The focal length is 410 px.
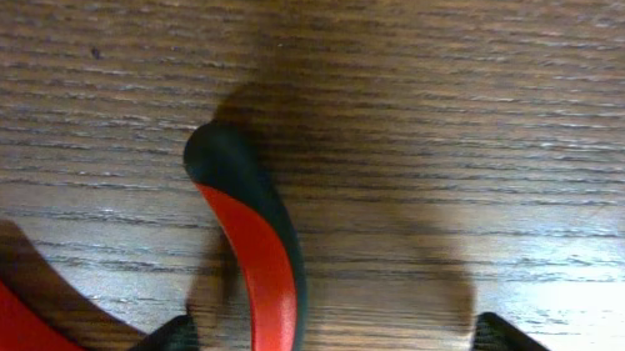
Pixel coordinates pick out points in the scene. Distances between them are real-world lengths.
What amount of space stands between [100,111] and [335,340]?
0.074 m

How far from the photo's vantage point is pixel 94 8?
0.259ft

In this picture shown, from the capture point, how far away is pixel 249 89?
0.082 meters

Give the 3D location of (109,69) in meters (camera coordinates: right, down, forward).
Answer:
(-0.039, -0.021, 0.082)

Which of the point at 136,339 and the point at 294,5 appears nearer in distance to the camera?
the point at 294,5

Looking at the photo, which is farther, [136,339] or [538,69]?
[136,339]

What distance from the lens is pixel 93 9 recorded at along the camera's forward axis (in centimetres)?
7.9

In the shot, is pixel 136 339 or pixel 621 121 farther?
pixel 136 339

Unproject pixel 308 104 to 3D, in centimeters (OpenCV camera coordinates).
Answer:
(-0.1, -1.4, 8.2)

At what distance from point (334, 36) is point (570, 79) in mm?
48

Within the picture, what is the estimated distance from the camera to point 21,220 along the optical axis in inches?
3.64

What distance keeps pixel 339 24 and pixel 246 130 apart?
0.028 m

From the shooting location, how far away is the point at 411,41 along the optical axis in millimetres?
78

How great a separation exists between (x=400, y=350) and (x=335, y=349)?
0.016 metres

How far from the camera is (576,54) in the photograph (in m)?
0.077

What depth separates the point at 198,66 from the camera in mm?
81

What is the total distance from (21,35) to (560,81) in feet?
0.344

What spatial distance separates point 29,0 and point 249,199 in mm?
55

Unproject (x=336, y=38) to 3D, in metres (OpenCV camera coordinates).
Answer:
(0.005, -0.026, 0.078)

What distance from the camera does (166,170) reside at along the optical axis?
8.8 cm

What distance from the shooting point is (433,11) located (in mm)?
76
